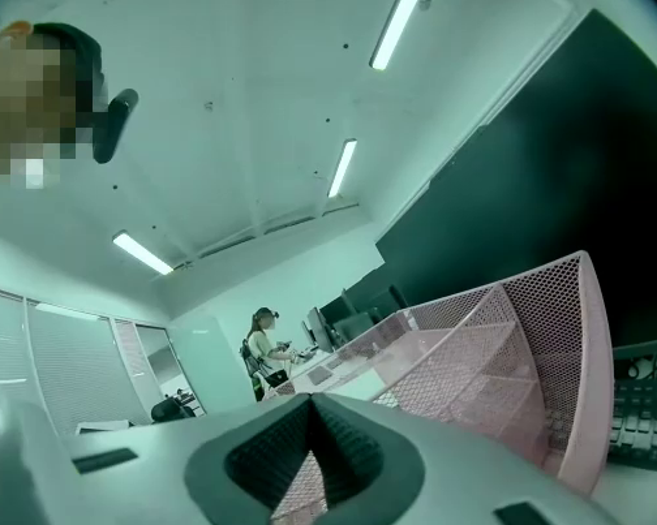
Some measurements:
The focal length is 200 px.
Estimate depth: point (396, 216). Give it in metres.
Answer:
3.628 metres
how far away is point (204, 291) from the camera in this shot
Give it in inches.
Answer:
125.6 inches
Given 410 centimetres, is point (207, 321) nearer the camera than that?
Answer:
Yep
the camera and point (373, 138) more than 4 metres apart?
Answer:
Nope
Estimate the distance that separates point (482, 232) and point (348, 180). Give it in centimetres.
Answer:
423.7 centimetres
